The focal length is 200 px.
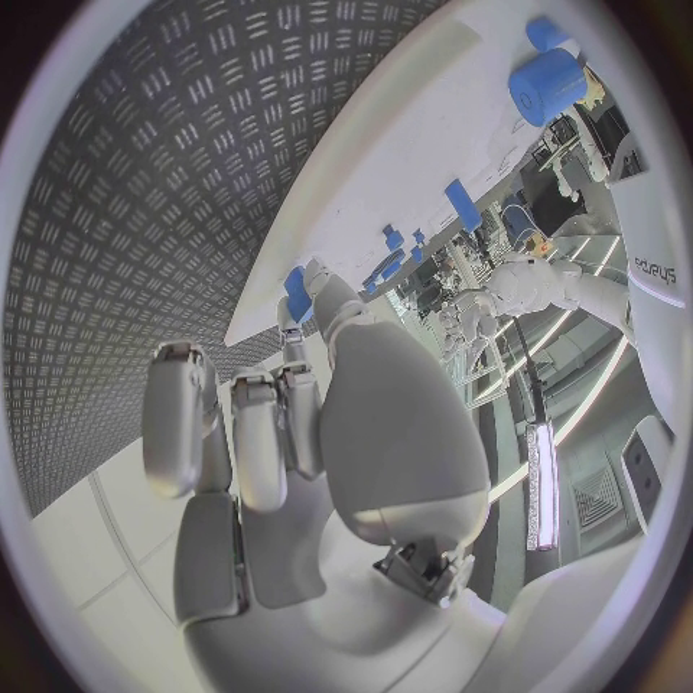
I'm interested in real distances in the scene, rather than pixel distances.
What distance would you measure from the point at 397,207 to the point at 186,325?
0.15 m

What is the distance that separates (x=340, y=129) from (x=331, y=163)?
0.47 inches

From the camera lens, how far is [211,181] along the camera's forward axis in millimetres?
50

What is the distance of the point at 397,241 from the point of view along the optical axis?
0.13 m

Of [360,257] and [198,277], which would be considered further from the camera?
[360,257]

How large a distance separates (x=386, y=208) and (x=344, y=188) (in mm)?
47

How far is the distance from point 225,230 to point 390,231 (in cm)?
10.7

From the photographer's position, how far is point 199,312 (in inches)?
4.08

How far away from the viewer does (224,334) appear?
0.15m

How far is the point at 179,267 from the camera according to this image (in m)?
0.07

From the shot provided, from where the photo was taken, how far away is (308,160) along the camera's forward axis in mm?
68

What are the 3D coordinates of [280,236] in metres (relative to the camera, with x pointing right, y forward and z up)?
(-0.031, 0.093, 0.046)

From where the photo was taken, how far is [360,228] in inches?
4.42

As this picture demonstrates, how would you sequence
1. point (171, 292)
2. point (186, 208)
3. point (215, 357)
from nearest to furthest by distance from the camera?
point (186, 208), point (171, 292), point (215, 357)

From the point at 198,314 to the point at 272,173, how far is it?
0.08 metres

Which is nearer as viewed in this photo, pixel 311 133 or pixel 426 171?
pixel 311 133

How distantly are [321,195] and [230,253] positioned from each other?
0.05 m

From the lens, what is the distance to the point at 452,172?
10.8cm

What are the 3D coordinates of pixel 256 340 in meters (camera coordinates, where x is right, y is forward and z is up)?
(-0.097, 0.215, 0.006)

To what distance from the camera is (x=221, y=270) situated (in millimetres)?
91

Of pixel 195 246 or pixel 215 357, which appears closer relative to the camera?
pixel 195 246

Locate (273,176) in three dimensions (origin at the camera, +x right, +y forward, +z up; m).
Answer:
(-0.027, 0.067, 0.056)

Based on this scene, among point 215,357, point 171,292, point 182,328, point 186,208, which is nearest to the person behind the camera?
point 186,208
